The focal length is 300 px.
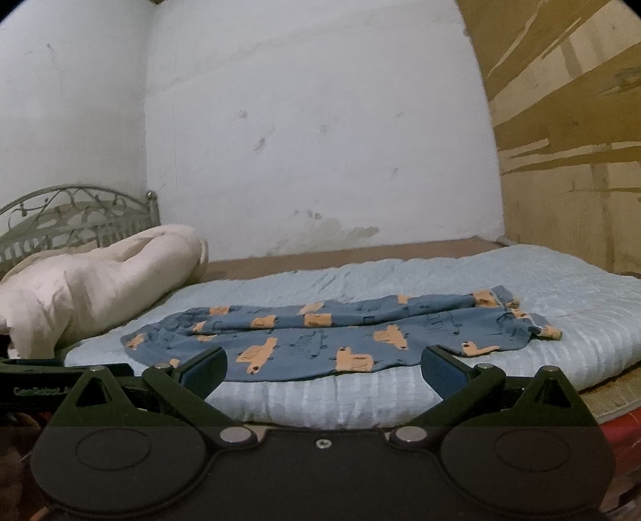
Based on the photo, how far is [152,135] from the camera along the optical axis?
183.0cm

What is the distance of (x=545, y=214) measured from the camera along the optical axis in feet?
3.18

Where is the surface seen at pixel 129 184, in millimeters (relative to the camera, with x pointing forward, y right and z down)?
(1705, -1365, -647)

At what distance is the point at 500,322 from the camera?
347 mm

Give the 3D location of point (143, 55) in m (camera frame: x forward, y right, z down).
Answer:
(1.604, -1.485, -1.805)

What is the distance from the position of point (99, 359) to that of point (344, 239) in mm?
1471

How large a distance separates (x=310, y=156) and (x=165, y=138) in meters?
1.14

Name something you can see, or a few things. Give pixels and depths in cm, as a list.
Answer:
- wooden panel (569, 160): 71.3 cm

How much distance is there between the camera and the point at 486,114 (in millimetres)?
1370

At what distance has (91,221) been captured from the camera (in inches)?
54.98

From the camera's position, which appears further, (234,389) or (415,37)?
(415,37)

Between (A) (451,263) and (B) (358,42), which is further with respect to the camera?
(B) (358,42)

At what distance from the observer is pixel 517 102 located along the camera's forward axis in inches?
38.80

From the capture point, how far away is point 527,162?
105.3 centimetres

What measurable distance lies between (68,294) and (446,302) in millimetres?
746

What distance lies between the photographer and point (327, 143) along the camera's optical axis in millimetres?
1619

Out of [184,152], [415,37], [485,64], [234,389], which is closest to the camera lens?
[234,389]

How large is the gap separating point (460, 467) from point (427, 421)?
0.02 metres
